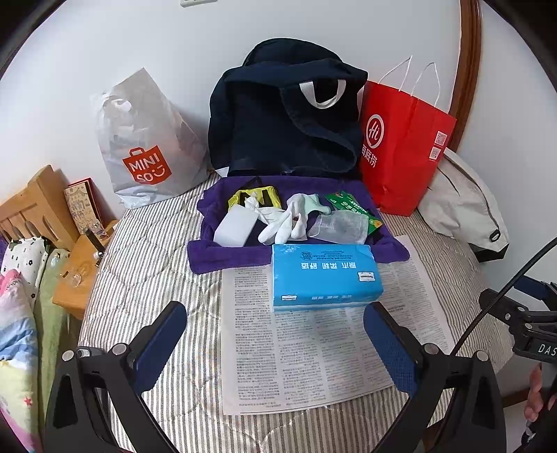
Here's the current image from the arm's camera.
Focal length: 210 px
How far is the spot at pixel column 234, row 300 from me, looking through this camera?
Approx. 311 mm.
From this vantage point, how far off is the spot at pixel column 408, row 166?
Approx. 356 mm.
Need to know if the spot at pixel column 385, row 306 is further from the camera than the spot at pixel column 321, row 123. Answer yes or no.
No.
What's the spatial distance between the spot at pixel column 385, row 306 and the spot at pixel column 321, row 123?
Approx. 408 mm.
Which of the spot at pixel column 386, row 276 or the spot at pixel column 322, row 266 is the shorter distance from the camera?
The spot at pixel column 322, row 266.
